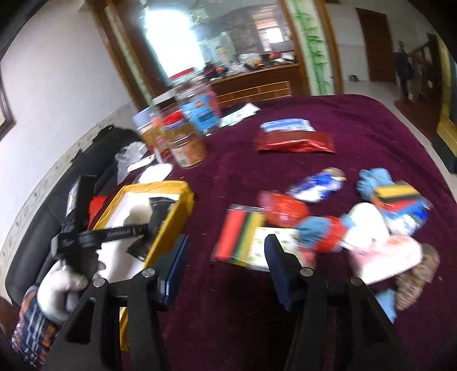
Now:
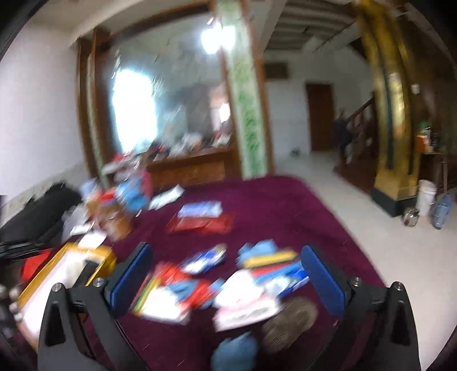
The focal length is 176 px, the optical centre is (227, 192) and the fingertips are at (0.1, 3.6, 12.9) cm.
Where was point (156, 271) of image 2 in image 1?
[259, 203]
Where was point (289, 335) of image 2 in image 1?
[418, 287]
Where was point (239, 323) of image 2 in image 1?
[387, 274]
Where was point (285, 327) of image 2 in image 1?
[416, 278]
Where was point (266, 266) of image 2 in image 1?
[395, 200]
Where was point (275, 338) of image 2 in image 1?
[406, 291]
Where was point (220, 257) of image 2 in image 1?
[339, 184]
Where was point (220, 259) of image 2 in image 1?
[339, 187]
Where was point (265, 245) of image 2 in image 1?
[384, 173]
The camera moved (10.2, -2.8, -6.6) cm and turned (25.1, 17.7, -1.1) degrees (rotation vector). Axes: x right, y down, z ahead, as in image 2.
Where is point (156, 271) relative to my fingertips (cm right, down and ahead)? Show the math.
Same point in image 1: (259, 203)
Lens distortion: too large to triangulate
Depth ≈ 26.3 cm
Right of the camera ≈ -12.3 cm
Down from the camera ≈ 13.7 cm
Offset = (right, down, depth) - fingertips = (-12.3, 13.7, 26.3) - (0.1, 3.6, 12.9) = (-12.4, 10.1, 13.4) cm
Between the fingers? no
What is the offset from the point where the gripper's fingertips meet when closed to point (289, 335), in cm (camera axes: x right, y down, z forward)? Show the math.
Same point in image 1: (418, 287)
Lens distortion: too large to triangulate
Depth ≈ 14.2 cm
Right of the camera ≈ 7.1 cm
Down from the camera ≈ 16.5 cm
Offset = (right, down, depth) - fingertips = (7.1, 16.5, 14.2) - (0.1, 3.6, 12.9) = (7.0, 12.9, 1.3) cm
Between the fingers? no
